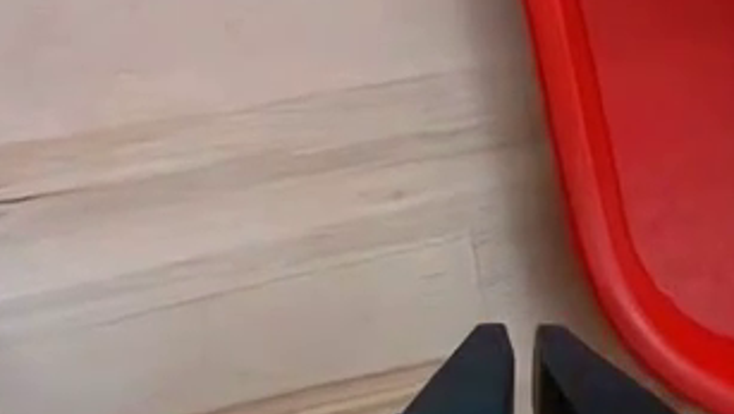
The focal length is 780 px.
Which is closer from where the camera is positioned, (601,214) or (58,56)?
(601,214)

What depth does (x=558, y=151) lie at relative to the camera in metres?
0.193

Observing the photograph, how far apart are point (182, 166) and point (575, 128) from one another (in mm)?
103

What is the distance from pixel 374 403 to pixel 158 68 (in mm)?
106

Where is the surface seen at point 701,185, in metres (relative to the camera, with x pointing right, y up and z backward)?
(0.096, 0.006, -0.212)

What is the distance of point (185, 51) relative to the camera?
214 mm

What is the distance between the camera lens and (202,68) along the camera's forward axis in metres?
0.213

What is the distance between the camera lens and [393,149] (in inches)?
8.39

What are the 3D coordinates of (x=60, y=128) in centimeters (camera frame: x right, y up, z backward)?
(-7.8, 2.0, -21.1)

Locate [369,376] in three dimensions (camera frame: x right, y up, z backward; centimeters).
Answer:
(0.1, -4.6, -20.9)

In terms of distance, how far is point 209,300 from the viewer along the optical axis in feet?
0.687

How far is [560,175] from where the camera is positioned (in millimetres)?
194

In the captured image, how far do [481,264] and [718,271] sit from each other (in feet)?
0.225

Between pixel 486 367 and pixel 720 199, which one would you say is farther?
pixel 720 199

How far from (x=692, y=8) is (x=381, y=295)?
12.1 centimetres

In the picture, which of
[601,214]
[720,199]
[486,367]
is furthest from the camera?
[720,199]

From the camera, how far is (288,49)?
8.44 inches

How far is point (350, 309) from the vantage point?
8.28 inches

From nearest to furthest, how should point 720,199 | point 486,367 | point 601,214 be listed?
point 486,367, point 601,214, point 720,199

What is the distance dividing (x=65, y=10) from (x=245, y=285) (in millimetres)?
86

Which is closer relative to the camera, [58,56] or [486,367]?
[486,367]

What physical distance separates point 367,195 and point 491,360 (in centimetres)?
12.1

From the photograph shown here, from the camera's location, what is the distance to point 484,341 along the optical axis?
101 mm
